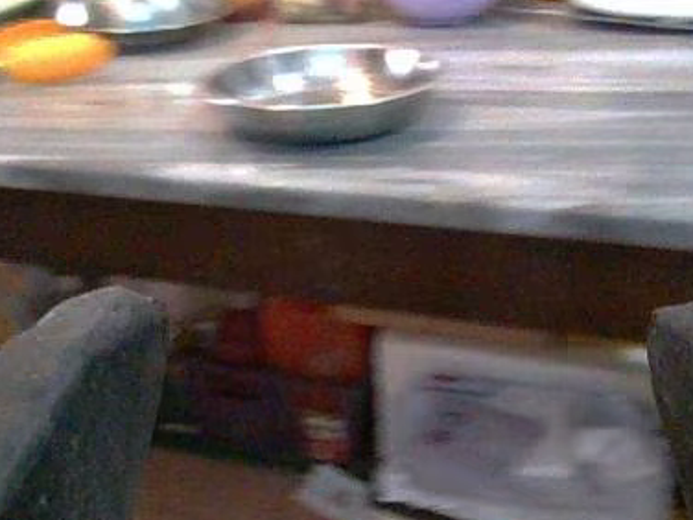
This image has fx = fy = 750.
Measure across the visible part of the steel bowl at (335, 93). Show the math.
Physical span ≈ 13.6 cm
Opposite edges: (205, 100), (430, 89)
Apparent span = √((430 - 205)² + (100 - 89)²) = 225 px
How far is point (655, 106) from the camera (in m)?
0.49
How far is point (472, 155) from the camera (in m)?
0.43
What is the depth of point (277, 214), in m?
0.43
